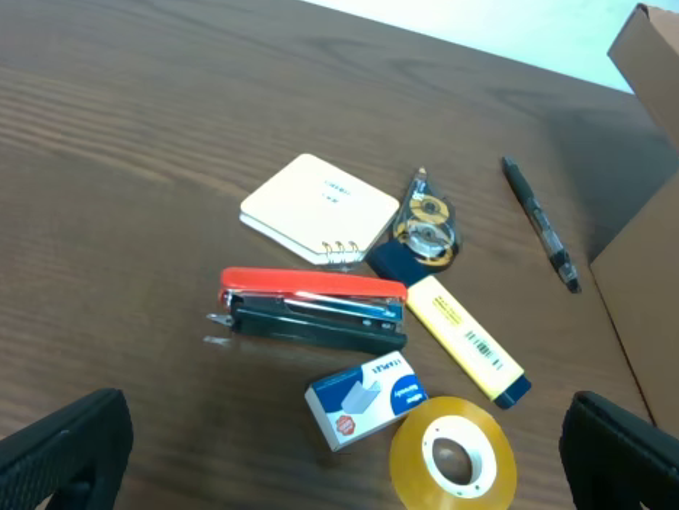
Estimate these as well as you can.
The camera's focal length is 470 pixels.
Q1. If I poke the tape roll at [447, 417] on its left side, will it slide toward the centre of the photo?
A1. No

Q2. Should someone behind the camera, looking the same way, grab the tape roll with their left or right hand if they want to reach across their body?
A2. Left

